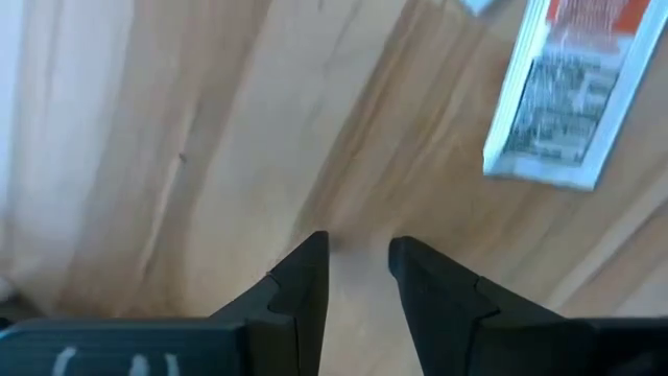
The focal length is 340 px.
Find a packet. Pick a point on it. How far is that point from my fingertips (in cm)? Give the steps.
Where the fingertips would meet: at (367, 250), depth ~ 11.0 cm
Packet: at (586, 43), depth ~ 7.8 cm
Ahead = object depth - fingertip depth = 7.8 - 11.0 = -3.2 cm
Right of the fingertips ~ 4.8 cm
Down from the fingertips ~ -5.4 cm
Straight-line distance = sqrt(ahead**2 + right**2 + down**2) = sqrt((-3.2)**2 + 4.8**2 + (-5.4)**2) = 7.9 cm
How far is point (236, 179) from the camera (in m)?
0.104
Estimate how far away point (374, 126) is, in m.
0.092
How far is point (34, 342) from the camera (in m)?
0.034
